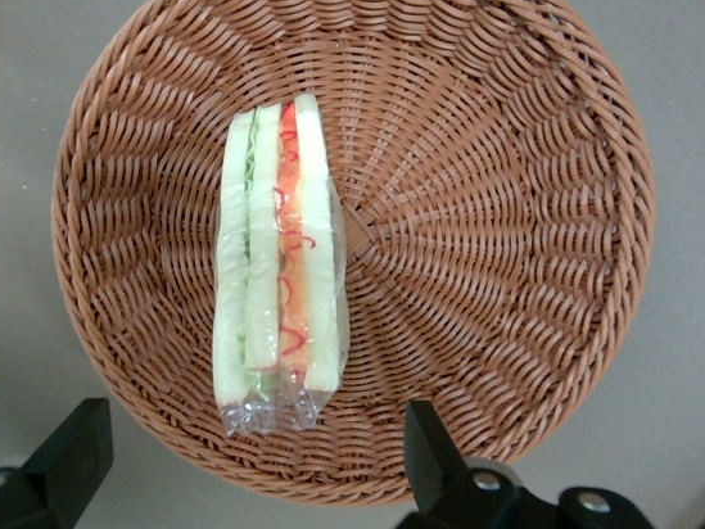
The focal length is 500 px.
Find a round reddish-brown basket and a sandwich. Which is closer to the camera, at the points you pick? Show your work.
Round reddish-brown basket: at (500, 190), depth ≈ 27.1 cm
Sandwich: at (276, 267), depth ≈ 20.1 cm
Comparison: 20.1 < 27.1
Closer: sandwich
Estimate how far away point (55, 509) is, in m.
0.115
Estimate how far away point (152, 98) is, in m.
0.255
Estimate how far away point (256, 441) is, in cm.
28.9
